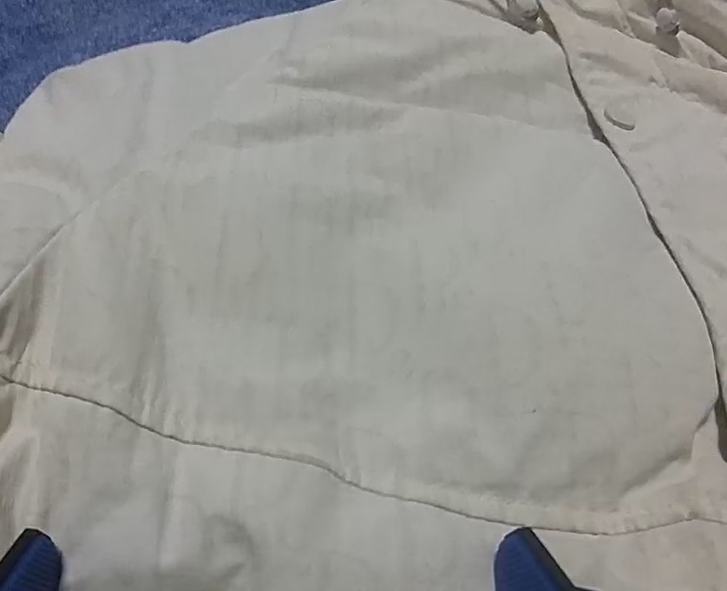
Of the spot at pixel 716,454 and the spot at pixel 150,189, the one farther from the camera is the spot at pixel 150,189.
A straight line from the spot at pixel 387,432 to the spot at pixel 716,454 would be 90 millimetres long.
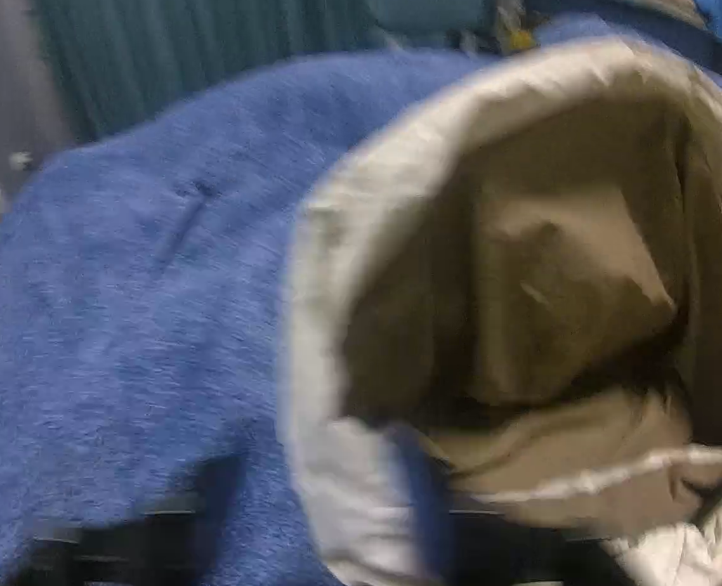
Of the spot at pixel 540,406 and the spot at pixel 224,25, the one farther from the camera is the spot at pixel 224,25.
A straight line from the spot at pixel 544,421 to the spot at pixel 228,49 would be 1977 millimetres long.
